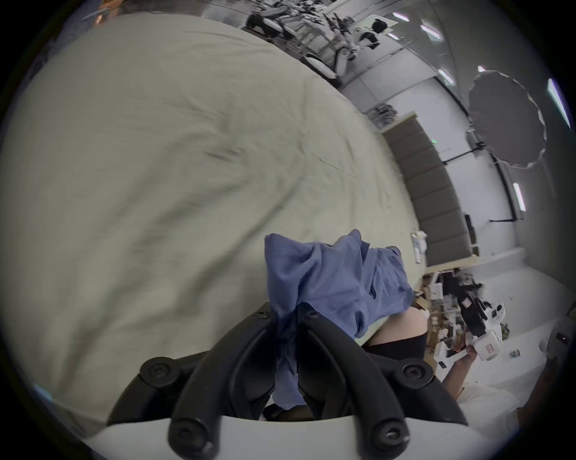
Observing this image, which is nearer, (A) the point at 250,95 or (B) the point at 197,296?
(B) the point at 197,296

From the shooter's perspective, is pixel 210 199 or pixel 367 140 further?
pixel 367 140

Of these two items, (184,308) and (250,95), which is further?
(250,95)

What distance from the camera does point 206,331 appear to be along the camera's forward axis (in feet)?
0.435

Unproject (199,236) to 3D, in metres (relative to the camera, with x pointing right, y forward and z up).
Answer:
(-0.087, 0.154, -0.006)

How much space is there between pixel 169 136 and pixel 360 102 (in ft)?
11.020

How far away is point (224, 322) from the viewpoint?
0.146 meters

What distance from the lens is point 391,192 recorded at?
0.656 meters

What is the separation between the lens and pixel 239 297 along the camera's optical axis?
6.42 inches

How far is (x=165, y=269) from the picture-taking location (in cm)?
12.6

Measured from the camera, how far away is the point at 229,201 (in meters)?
0.184

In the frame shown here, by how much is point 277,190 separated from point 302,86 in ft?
1.602

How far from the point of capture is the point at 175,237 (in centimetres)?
13.9

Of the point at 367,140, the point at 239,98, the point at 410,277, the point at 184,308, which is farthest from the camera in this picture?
the point at 367,140

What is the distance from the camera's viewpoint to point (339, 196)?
1.110 feet

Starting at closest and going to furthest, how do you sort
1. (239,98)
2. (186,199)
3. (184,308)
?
(184,308) < (186,199) < (239,98)

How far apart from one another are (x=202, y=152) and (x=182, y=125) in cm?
5.3

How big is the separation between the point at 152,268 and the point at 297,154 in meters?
0.277

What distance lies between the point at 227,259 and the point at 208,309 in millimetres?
55

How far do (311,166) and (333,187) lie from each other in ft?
0.204

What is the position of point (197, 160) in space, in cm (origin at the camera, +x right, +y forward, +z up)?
(-10.5, 16.9, 8.1)

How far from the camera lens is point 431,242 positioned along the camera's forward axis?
88.3 centimetres

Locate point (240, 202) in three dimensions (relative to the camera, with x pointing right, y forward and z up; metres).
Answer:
(-0.055, 0.191, 0.033)
